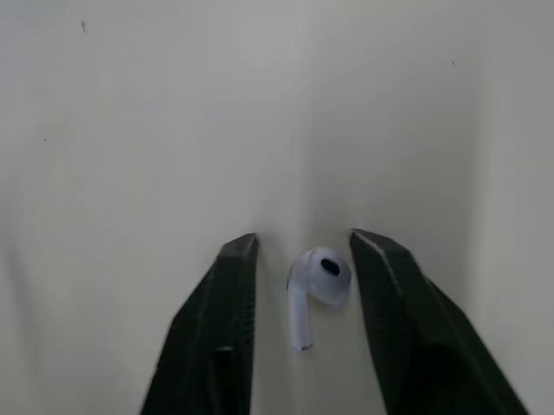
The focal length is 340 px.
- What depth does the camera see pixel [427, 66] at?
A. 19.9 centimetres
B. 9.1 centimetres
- B.
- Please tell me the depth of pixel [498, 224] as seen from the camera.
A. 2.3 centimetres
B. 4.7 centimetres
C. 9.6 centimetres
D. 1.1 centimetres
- C.
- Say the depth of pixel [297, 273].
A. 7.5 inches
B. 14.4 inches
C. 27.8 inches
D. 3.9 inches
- D.
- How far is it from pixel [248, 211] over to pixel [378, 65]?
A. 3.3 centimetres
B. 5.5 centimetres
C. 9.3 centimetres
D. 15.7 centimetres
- B.
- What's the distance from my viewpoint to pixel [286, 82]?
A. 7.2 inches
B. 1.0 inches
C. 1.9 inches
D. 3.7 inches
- D.
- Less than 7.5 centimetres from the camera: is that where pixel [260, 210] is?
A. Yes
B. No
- B.
